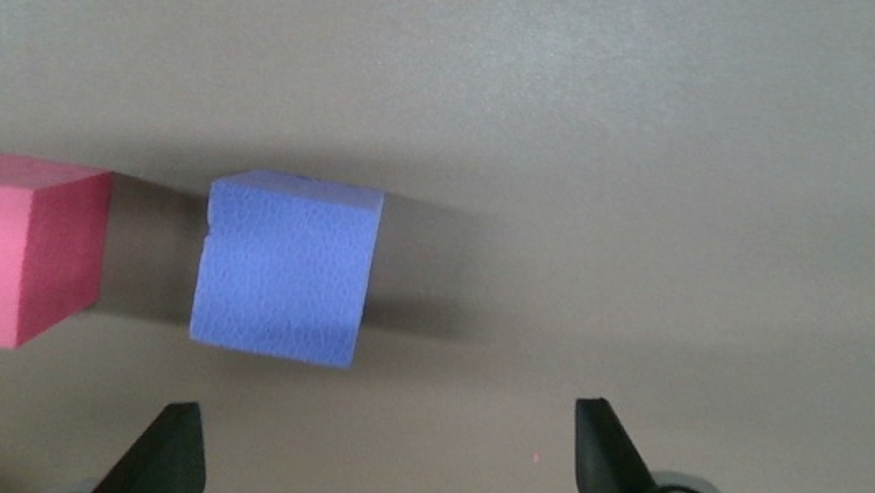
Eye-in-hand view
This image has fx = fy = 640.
Q1. If the red block at [4, 229] stays put and the blue block at [284, 270] is nudged sideways toward it, is the blue block at [284, 270] nudged left or right?
A. right B. left
A1. B

Q2. With only rightward moves allowed in the camera's view, which of the red block at [4, 229] or the blue block at [284, 270] should be moved to close the gap between them?
A. the red block B. the blue block
A2. A

